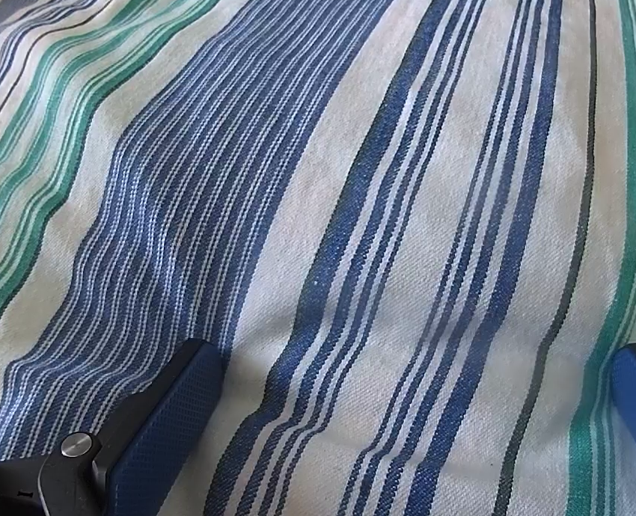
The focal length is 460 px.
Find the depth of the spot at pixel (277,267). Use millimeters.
105 millimeters.

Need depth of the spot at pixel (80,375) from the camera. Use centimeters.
10.0 centimeters.

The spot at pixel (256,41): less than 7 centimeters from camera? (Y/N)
N.

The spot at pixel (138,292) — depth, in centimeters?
11.0 centimeters.

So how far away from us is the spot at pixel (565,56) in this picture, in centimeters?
12.1 centimeters.

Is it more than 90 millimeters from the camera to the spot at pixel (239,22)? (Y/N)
Y.

